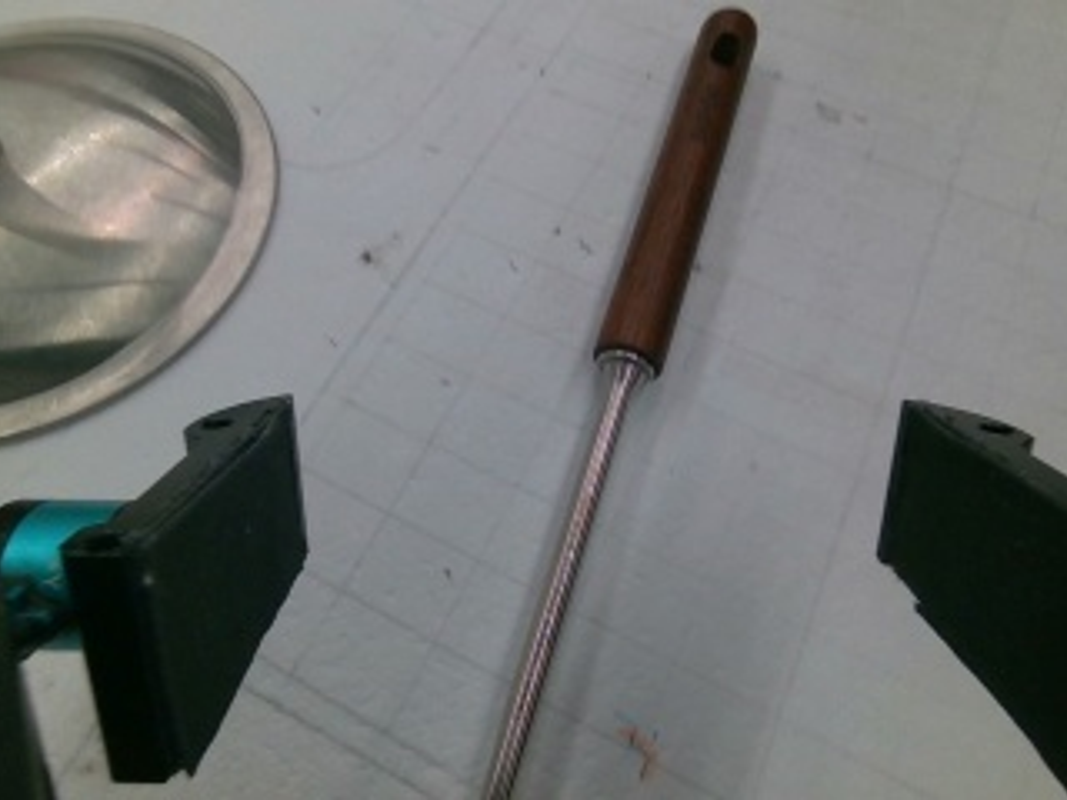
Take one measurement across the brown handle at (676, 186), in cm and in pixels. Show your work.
Actual span ≈ 1.6 cm
Edge pixels: (651, 178), (708, 196)
Span in pixels = √((708 − 651)² + (196 − 178)²) = 60 px
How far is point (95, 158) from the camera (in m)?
0.21
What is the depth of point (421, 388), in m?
0.18
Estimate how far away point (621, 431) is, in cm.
17.7
